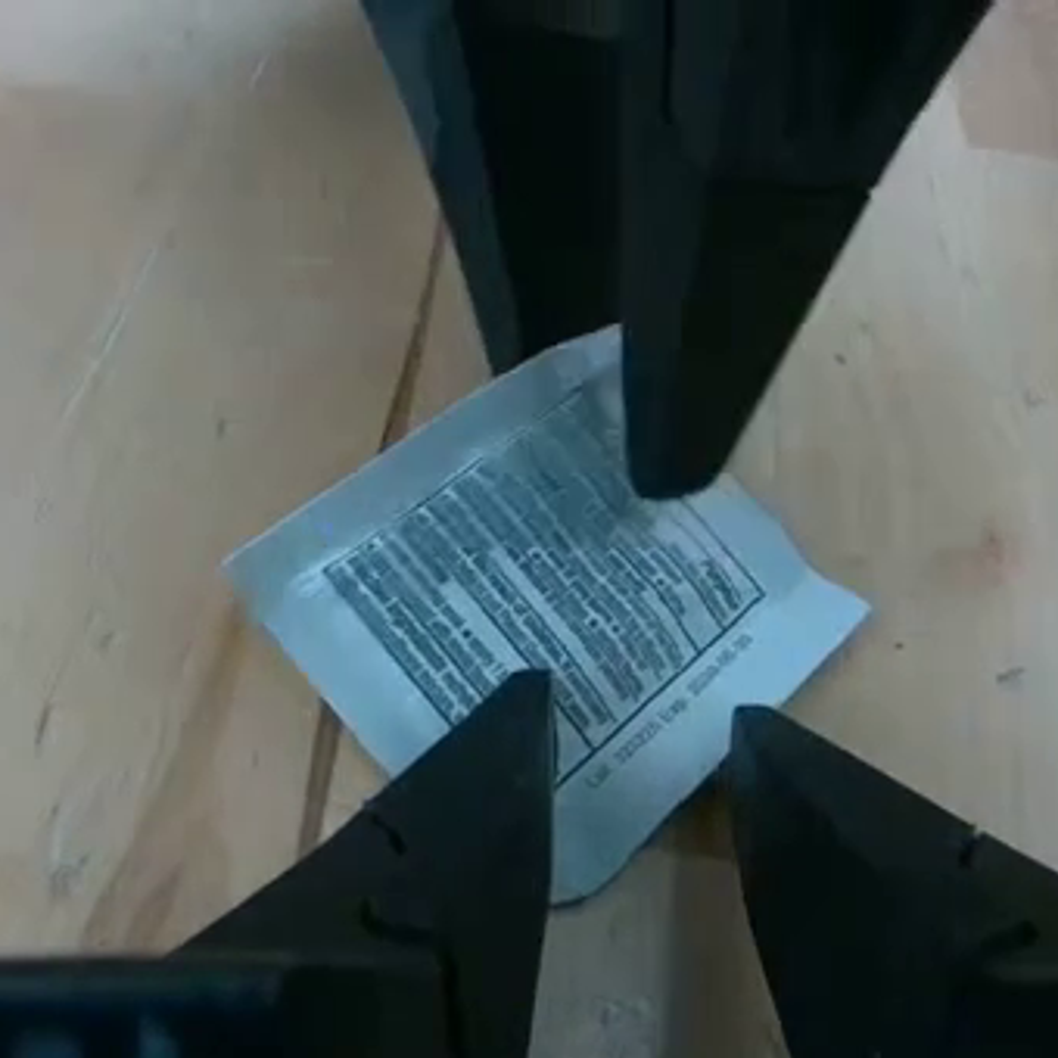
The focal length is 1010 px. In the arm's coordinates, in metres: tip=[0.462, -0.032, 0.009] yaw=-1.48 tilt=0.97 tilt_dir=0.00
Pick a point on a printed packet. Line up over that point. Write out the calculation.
Printed packet: at (539, 611)
Going straight down, the gripper lands at: (634, 744)
Offset right in the image ≈ -0.011 m
Offset up in the image ≈ 0.008 m
Image right, in the arm's axes = (cos(yaw), sin(yaw)) = (cos(-1.48), sin(-1.48)) = (0.091, -0.996)
Image up, in the arm's axes = (-sin(yaw), cos(yaw)) = (0.996, 0.091)
Move = offset right × image right + offset up × image up = -0.011 × (0.091, -0.996) + 0.008 × (0.996, 0.091) = (0.007, 0.012) m
New position = tip + move = (0.462, -0.032) + (0.007, 0.012) = (0.469, -0.020) m
Distance to move = √(0.007² + 0.012²) = 0.014 m
Lined up before moving (within 0.02 m)? 0.014 < 0.02, so yes
